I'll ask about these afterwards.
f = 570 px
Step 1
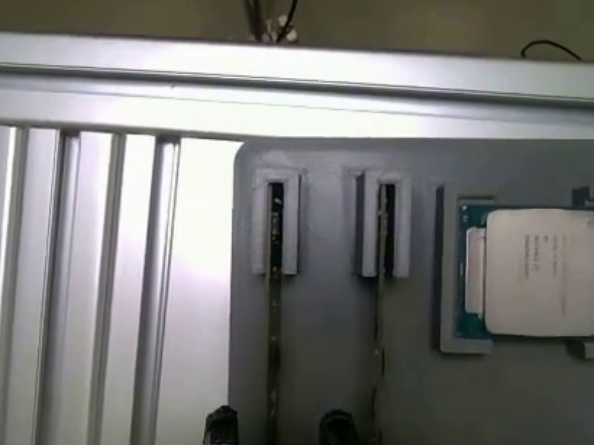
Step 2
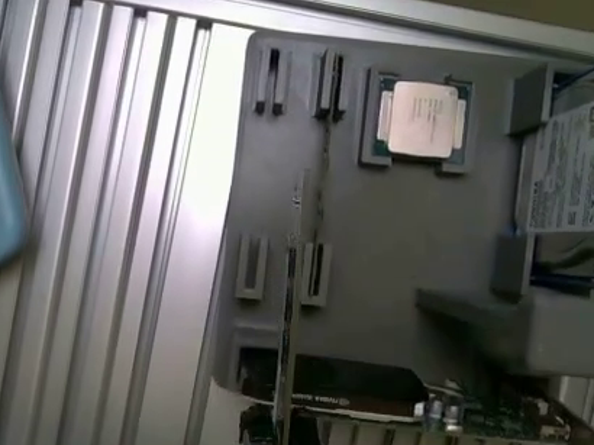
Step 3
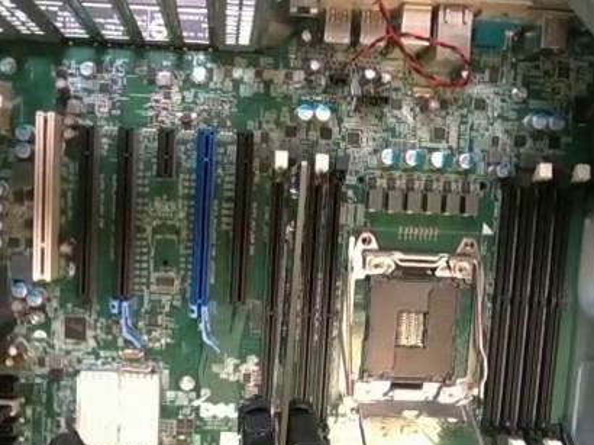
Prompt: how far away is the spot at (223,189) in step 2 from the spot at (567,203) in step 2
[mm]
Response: Roughly 183 mm.

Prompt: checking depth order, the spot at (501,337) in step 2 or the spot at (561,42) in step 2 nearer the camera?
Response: The spot at (501,337) in step 2.

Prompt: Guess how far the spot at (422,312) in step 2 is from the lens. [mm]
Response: Roughly 345 mm.

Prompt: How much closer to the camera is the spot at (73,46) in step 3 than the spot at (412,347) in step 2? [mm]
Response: 52 mm.

